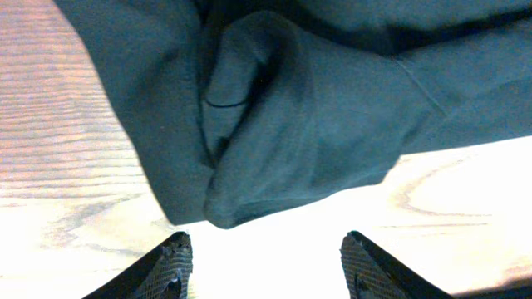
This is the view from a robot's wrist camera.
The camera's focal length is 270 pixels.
Q1. Give the fingertip-relative position of the garment near (276,95), gripper frame.
A1. right 0.005 meters, then up 0.033 meters, then forward 0.079 meters

